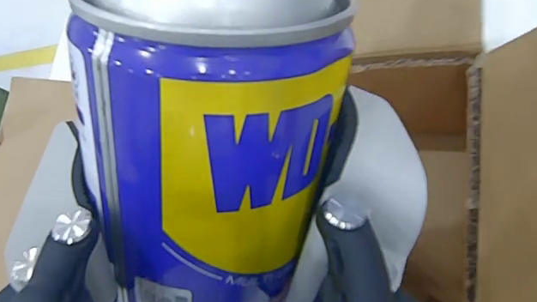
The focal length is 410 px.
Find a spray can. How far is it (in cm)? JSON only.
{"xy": [212, 45], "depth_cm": 6.9}
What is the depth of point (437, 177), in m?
0.362
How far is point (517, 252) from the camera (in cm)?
17.7
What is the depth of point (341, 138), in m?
0.095
